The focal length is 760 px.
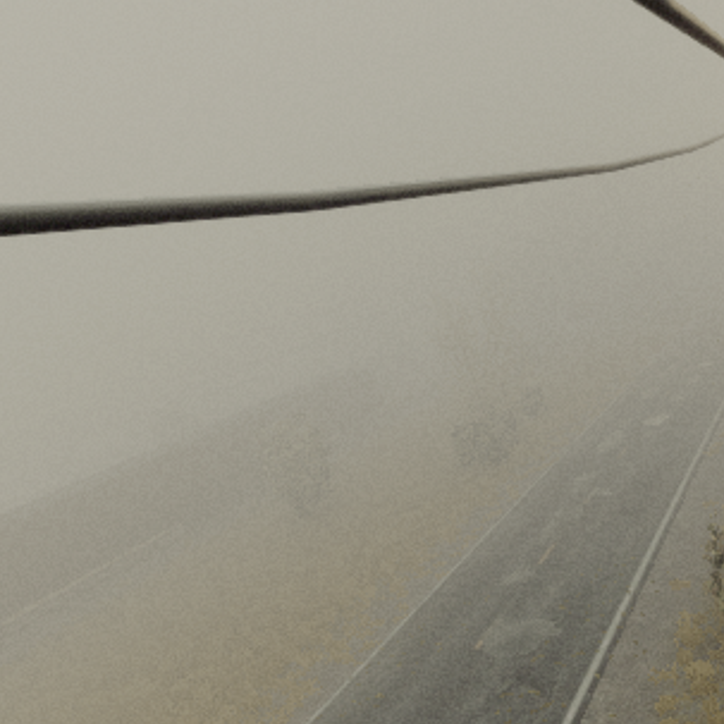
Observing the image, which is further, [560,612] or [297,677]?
[297,677]

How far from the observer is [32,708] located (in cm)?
2788

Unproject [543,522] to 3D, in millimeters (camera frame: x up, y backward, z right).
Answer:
(-6189, -28050, 7020)

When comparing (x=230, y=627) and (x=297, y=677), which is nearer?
(x=297, y=677)

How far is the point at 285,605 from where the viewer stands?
94.6ft

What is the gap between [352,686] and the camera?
2091 centimetres

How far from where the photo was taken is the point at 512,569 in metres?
24.7

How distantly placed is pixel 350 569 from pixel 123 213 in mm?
29840

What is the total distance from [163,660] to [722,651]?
1940cm

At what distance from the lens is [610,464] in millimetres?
32083

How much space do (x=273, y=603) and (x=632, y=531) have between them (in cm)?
1385

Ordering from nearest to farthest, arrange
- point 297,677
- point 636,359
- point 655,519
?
point 297,677, point 655,519, point 636,359

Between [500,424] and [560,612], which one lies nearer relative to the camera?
[560,612]

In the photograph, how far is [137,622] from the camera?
108 feet

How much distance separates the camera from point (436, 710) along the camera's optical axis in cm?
1799

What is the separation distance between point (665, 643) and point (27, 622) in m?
29.6

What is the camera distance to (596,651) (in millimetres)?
18148

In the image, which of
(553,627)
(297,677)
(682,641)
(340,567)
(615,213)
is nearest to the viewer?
(682,641)
